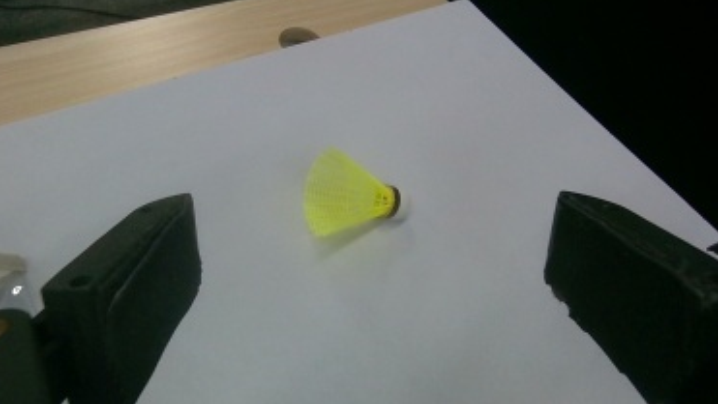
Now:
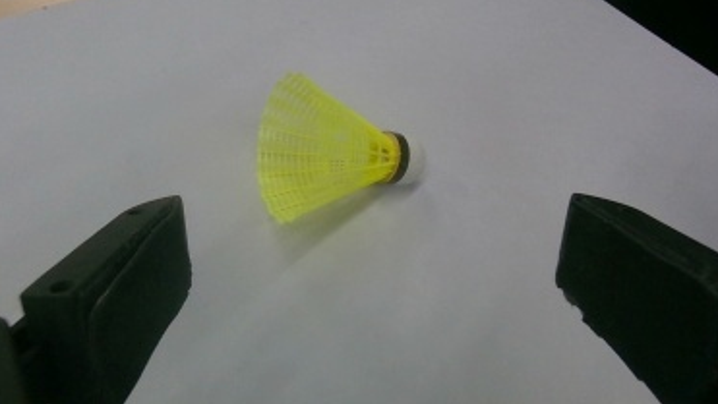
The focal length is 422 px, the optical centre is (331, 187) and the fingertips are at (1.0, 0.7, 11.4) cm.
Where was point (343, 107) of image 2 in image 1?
[361, 170]
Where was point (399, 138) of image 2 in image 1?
[395, 190]
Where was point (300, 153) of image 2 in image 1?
[332, 193]
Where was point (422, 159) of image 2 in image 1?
[409, 205]
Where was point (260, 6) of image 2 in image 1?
[311, 84]
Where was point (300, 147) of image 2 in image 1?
[332, 189]
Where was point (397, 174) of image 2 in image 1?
[391, 213]
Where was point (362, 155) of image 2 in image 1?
[370, 198]
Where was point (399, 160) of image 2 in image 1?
[393, 204]
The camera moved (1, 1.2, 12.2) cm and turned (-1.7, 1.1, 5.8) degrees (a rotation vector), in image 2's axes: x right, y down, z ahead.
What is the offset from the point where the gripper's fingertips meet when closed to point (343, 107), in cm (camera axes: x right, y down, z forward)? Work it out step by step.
Match in image 1: (361, 170)
Lens distortion: small
Without the rotation = (361, 170) rotated by (1.7, -1.1, -5.8) degrees = (350, 155)
Disparity in y = 155 - 107 = 48 px
Pixels from centre = 155 - 187 = -32 px
Depth = (focal length × move down - pixels from centre × move ahead) / disparity = (422 × 1.2 - (-32) × 12.2) / 48 = (506.4 - (-390.4)) / 48 = 896.8 / 48 = 18.7 cm
Right of the camera = (x - centre x) × depth / focal length = (343 - 331) × 18.7 / 422 = 0.5 cm
Down from the camera = (y - centre y) × depth / focal length = (107 - 187) × 18.7 / 422 = -3.5 cm
From the fingertips = (right, down, depth) - fingertips = (0.5, -3.5, 18.7) - (1.0, 0.7, 11.4) = (-0.5, -4.2, 7.3) cm
Would the fingertips close on that exact spot? no
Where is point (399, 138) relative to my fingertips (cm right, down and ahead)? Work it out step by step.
Match in image 1: (395, 190)
Lens distortion: small
Without the rotation = (395, 190) rotated by (1.7, -1.1, -5.8) degrees = (386, 171)
Disparity in y = 171 - 138 = 33 px
Pixels from centre = 171 - 187 = -16 px
Depth = (focal length × move down - pixels from centre × move ahead) / disparity = (422 × 1.2 - (-16) × 12.2) / 33 = (506.4 - (-195.2)) / 33 = 701.6 / 33 = 21.3 cm
Right of the camera = (x - centre x) × depth / focal length = (399 - 331) × 21.3 / 422 = 3.4 cm
Down from the camera = (y - centre y) × depth / focal length = (138 - 187) × 21.3 / 422 = -2.5 cm
From the fingertips = (right, down, depth) - fingertips = (3.4, -2.5, 21.3) - (1.0, 0.7, 11.4) = (2.4, -3.2, 9.9) cm
Would the fingertips close on that exact spot? no
